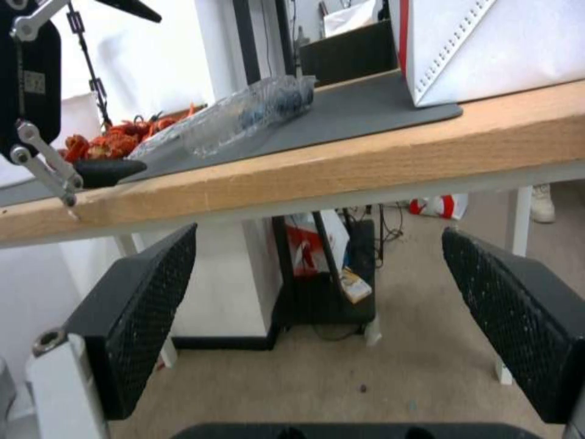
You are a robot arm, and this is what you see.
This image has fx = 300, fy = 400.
Out of the surface at 190,92 and the surface at 288,340, the one further from the camera is the surface at 288,340.
Looking at the surface at 350,280 and the surface at 69,131, the camera sits closer to the surface at 69,131.
The direct distance between the surface at 288,340 and the surface at 289,336 works out to 2.0 cm.
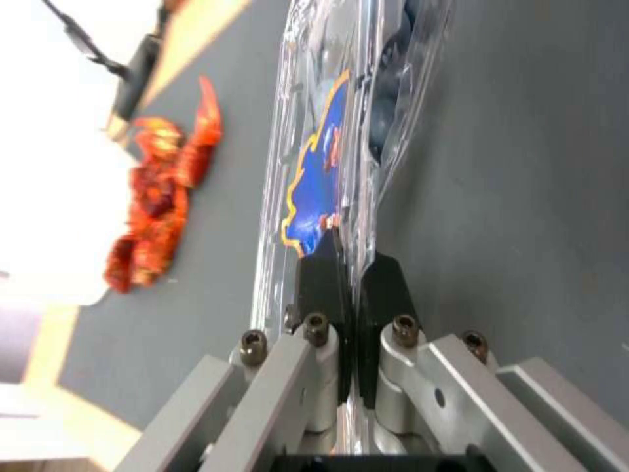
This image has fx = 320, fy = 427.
Out of the surface at 520,117 and the surface at 538,284, the one further from the camera is the surface at 520,117.
Looking at the surface at 177,276 and the surface at 415,220, the camera sits closer to the surface at 415,220.
The direct distance between the surface at 520,117 and the surface at 104,411 works out to 44.5 cm.
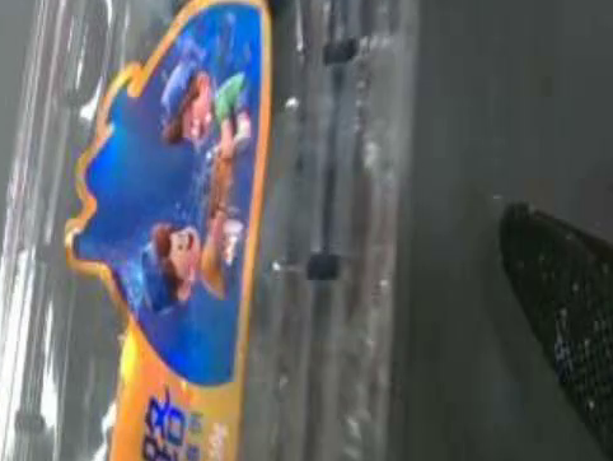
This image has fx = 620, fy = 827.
Out of the surface at 45,433 and the surface at 555,157, the one further from the camera is the surface at 45,433.
Looking at the surface at 29,234 and the surface at 336,140, the camera sits closer to the surface at 336,140.
The direct distance between the surface at 466,432 and the surface at 45,433 works out to 12.6 cm.
